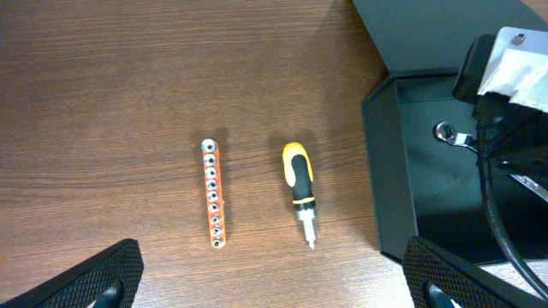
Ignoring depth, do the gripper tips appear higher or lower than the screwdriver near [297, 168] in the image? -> lower
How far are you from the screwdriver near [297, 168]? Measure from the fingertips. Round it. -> 21 cm
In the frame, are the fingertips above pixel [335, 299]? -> yes
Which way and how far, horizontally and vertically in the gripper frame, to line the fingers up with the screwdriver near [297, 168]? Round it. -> 2 cm right / 7 cm down
